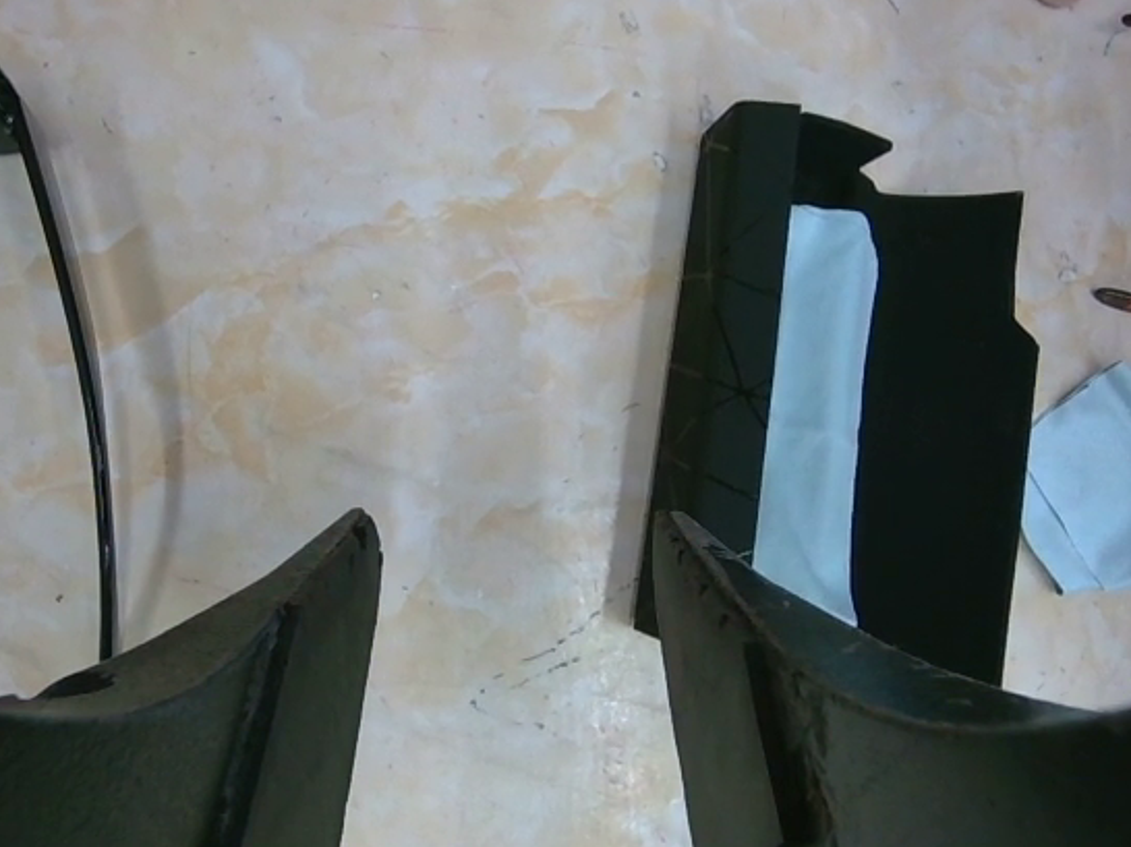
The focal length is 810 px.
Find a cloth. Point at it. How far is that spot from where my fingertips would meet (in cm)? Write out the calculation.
Where the fingertips would meet: pixel (517, 534), depth ≈ 14.9 cm
Cloth: pixel (1092, 516), depth ≈ 28.6 cm
Forward = object depth − fingertip depth = 28.6 − 14.9 = 13.7 cm
Right of the fingertips ≈ 20.7 cm
Down from the fingertips ≈ 1.2 cm
Straight-line distance = √(forward² + right² + down²) = √(13.7² + 20.7² + 1.2²) = 24.9 cm
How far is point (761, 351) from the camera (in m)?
0.227
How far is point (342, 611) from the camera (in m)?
0.119
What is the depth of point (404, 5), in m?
0.242
